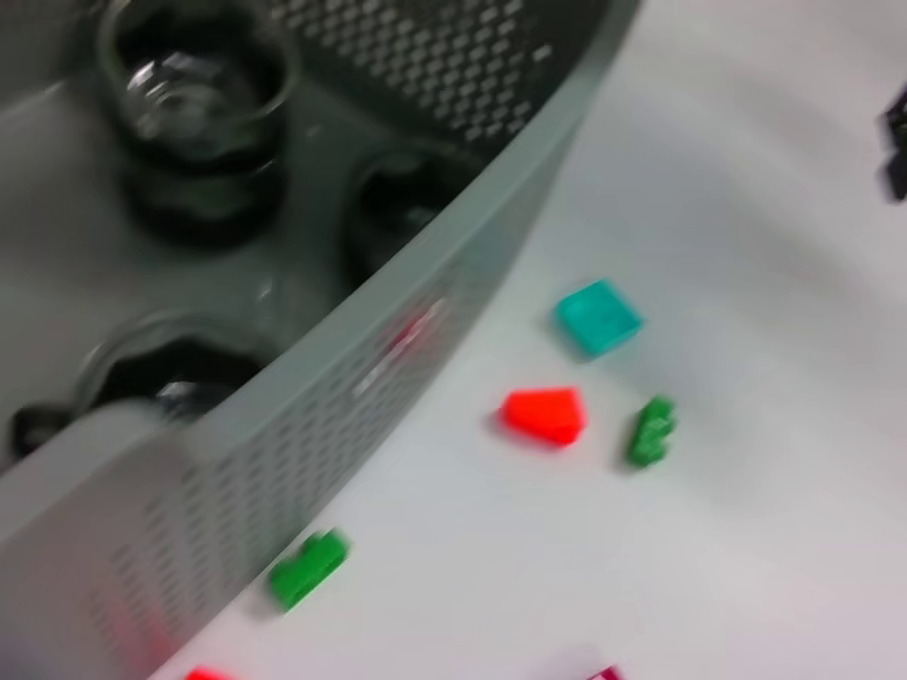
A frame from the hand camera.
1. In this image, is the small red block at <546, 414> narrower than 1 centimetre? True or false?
false
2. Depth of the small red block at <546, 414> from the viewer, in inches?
14.8
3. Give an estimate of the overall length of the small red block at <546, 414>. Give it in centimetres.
3.6
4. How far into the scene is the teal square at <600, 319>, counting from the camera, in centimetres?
41.8
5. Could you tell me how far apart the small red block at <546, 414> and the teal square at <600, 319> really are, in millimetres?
67
